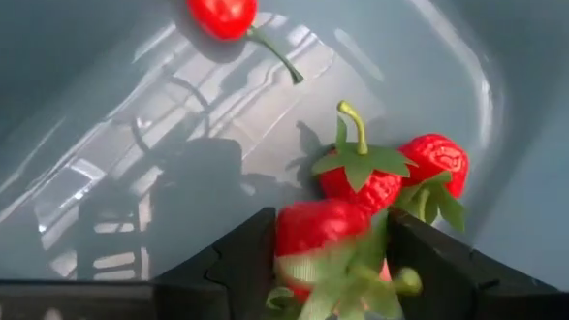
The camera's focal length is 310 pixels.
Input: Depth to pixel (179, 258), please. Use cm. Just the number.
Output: 11.7
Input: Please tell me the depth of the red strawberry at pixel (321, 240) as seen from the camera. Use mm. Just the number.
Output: 89
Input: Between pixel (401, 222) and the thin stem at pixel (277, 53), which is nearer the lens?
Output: pixel (401, 222)
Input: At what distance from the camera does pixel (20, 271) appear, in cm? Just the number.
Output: 10.3
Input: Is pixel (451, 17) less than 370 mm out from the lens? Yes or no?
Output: yes
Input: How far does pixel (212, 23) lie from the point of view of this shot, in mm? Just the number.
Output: 110
